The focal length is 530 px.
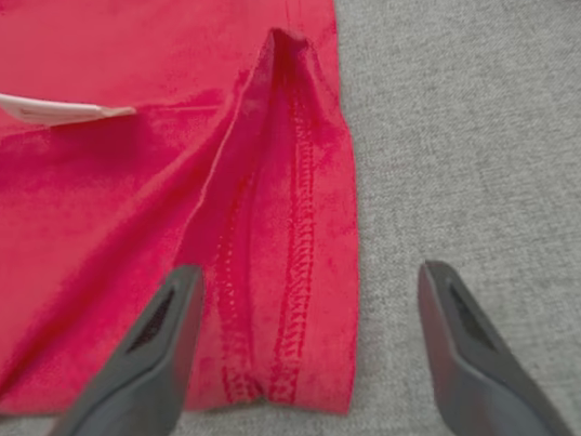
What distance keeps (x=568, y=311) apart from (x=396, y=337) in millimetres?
37

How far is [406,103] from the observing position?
153 mm

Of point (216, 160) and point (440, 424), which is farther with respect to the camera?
point (216, 160)

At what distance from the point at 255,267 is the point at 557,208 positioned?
7.4 cm

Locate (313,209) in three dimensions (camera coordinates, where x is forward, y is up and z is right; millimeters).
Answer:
(137, 2, 6)

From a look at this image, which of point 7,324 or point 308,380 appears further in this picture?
point 7,324

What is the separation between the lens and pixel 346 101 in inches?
6.28

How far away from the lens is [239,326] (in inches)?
4.98

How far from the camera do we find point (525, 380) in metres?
0.075

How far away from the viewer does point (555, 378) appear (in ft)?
0.354

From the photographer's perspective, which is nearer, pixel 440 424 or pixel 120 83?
pixel 440 424

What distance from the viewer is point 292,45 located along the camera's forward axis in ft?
0.502

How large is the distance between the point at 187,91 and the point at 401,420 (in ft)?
0.374

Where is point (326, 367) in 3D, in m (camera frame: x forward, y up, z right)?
(0.118, -0.032, 0.008)

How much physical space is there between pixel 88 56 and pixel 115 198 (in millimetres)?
71

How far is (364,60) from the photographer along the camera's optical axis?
16.8 cm

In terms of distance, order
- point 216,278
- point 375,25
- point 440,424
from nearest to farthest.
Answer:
point 440,424 < point 216,278 < point 375,25

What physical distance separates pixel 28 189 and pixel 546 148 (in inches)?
5.88

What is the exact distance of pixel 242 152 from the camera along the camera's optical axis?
0.142 meters

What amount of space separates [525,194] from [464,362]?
0.065m

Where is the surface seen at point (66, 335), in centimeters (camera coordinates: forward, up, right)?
(13.8, -3.0, -5.7)

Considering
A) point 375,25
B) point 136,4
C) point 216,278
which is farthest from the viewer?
point 136,4

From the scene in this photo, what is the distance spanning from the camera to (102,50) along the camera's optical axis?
195 mm
